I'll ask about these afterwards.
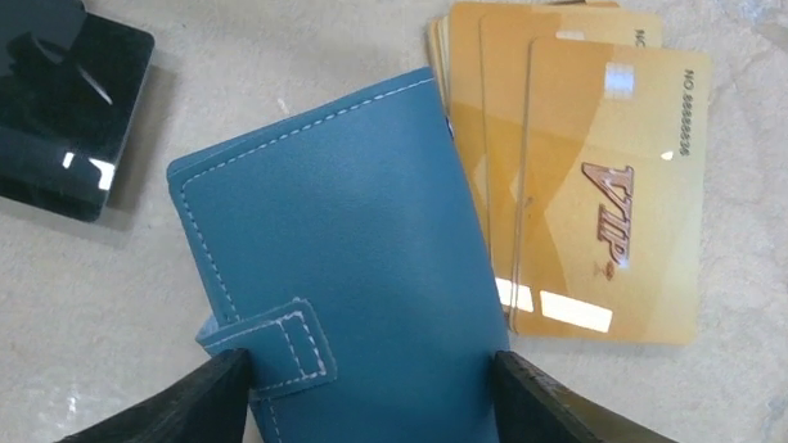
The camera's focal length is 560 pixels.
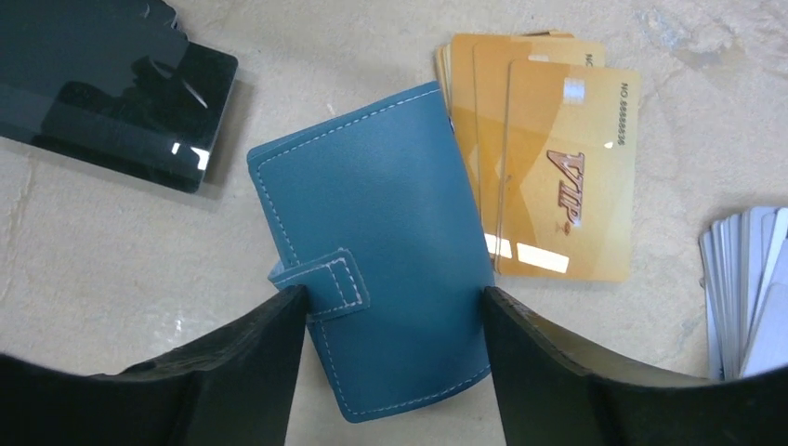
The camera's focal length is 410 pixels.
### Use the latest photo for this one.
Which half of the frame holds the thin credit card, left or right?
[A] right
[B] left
[A]

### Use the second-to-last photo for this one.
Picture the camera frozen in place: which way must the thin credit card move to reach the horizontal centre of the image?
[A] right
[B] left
[B]

